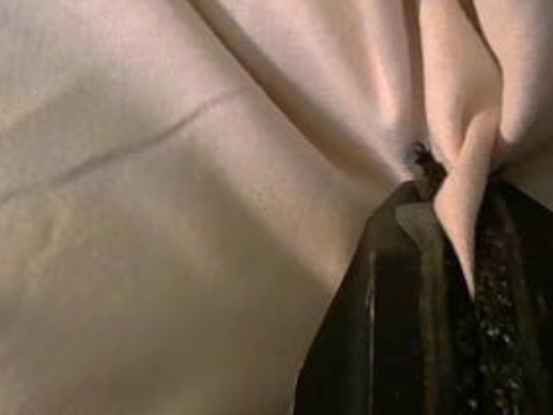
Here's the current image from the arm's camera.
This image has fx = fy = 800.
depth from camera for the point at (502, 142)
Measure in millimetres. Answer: 88 mm or so.
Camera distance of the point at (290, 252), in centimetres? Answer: 9.6 cm or so.
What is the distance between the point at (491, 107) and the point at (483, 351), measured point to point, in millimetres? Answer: Somewhere around 29 mm.
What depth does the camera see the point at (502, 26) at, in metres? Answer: About 0.085 m from the camera.
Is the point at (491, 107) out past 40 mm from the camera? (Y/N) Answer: Y
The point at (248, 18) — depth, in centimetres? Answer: That's 9.4 cm.
